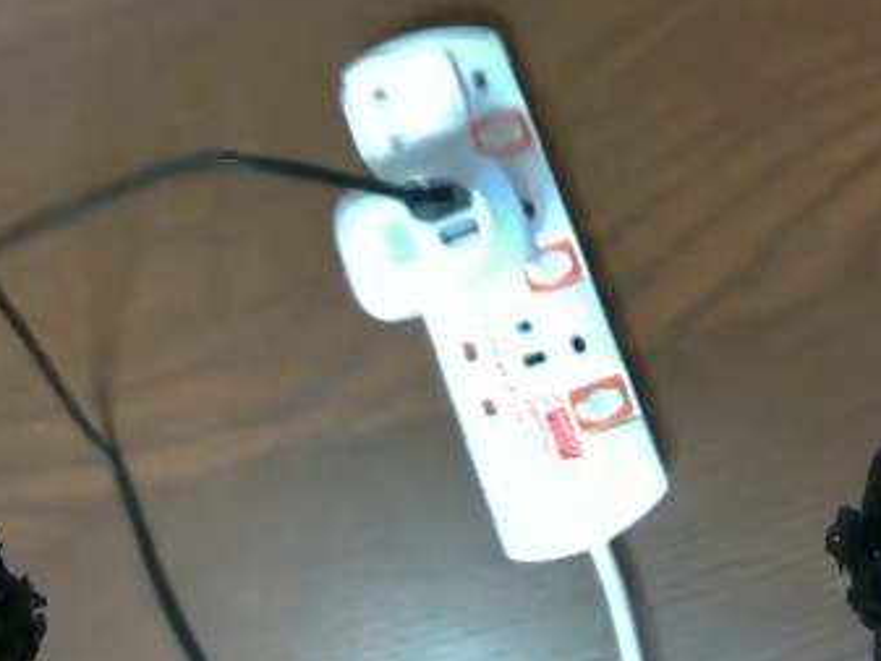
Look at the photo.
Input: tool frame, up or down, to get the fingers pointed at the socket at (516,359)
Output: down
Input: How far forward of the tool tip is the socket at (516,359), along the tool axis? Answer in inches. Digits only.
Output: 7.9
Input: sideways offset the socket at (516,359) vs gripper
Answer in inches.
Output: right 1.7
